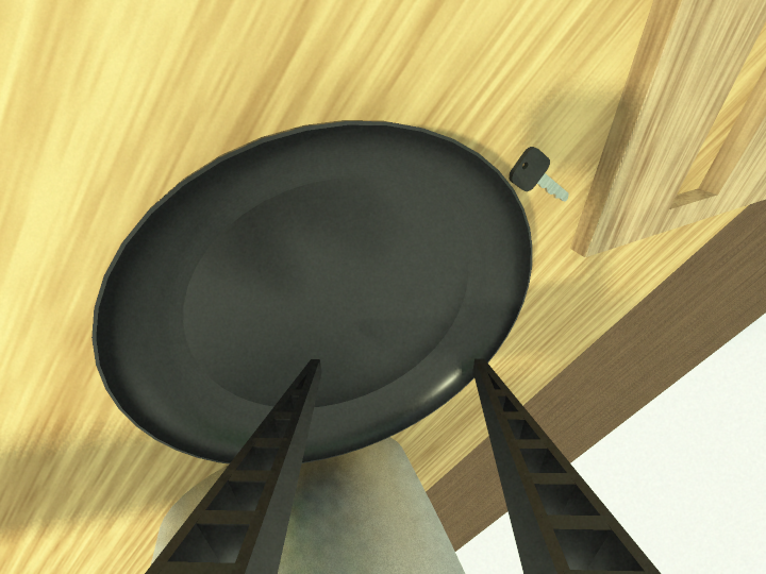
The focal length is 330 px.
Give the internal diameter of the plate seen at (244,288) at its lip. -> 9 inches
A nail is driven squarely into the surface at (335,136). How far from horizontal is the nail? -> 47°
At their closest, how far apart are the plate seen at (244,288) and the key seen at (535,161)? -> 1 inch
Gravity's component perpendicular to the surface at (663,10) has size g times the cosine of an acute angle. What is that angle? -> 90°
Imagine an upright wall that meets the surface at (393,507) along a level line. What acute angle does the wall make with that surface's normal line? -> 87°
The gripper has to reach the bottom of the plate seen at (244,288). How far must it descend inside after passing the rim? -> 1 inch
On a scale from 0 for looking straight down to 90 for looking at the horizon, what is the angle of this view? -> 42°
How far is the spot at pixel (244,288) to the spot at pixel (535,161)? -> 7 inches
